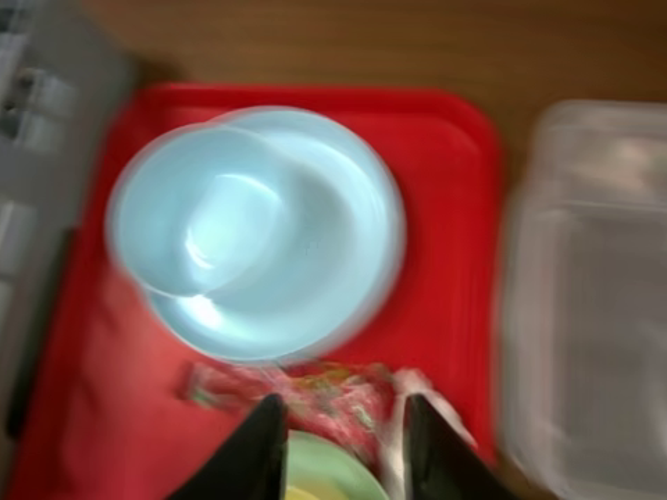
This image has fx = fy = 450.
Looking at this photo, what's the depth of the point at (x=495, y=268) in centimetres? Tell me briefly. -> 29.6cm.
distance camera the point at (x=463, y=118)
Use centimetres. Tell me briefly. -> Somewhere near 33.5cm.
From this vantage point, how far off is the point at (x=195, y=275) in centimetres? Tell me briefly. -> 32.9cm.
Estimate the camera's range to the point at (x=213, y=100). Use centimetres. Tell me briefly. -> Estimated at 36.8cm.
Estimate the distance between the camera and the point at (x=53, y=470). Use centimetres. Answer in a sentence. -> It's 30.4cm away.
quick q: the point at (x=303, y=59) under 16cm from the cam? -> Nope.
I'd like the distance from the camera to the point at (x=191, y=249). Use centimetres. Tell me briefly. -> Approximately 33.5cm.
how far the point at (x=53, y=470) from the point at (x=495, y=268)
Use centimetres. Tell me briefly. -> Estimated: 32.4cm.
